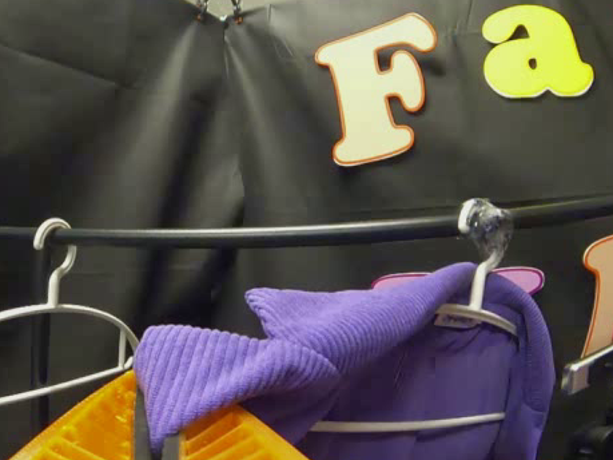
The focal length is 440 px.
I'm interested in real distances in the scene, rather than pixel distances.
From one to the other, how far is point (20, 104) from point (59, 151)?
102mm

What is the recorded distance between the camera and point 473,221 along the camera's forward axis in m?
0.29

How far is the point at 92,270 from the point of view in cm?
58.0

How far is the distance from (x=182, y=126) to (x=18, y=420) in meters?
0.68

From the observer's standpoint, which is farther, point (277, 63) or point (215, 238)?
point (277, 63)

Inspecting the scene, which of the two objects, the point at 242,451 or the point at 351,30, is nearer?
the point at 242,451

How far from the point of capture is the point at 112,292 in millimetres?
609

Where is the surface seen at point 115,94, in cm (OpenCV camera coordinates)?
(-32.3, -26.8, 64.8)

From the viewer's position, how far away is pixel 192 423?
4.14 inches

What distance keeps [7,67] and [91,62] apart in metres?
0.17

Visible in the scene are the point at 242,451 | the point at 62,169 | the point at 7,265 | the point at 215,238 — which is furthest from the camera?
the point at 62,169

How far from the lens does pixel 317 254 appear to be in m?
0.82

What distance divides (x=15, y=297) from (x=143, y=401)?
0.49 m

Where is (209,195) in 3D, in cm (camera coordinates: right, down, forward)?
(-19.3, -7.6, 82.6)

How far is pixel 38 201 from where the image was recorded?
0.51 metres

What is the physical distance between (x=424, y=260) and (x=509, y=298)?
1.470 ft

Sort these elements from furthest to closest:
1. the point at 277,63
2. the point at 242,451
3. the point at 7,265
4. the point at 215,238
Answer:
the point at 277,63
the point at 7,265
the point at 215,238
the point at 242,451

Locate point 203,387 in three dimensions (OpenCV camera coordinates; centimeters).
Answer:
(-2.6, 5.3, 11.6)

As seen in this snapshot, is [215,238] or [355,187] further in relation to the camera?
[355,187]

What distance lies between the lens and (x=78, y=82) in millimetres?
579

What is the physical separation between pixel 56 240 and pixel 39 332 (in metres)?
0.10

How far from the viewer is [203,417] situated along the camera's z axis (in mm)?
109

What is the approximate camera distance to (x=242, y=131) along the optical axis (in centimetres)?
94.3
